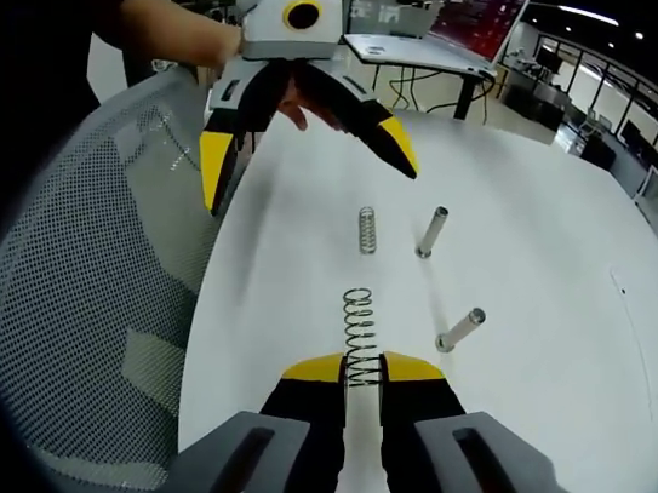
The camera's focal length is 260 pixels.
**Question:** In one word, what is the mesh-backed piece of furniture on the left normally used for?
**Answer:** Sitting

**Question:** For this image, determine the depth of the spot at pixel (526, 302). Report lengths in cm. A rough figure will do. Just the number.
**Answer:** 21

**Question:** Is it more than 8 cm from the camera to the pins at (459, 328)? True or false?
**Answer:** true

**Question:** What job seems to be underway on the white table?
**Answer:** Grippers seem to be picking up or sorting small metal springs and pins, perhaps to assemble them.

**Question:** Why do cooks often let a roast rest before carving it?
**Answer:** Resting lets the juices settle back through the meat, so less runs out when it's cut.

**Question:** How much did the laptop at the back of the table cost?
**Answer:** I can't tell its price from the photo.

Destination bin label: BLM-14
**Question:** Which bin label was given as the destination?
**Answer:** It's BLM-14.

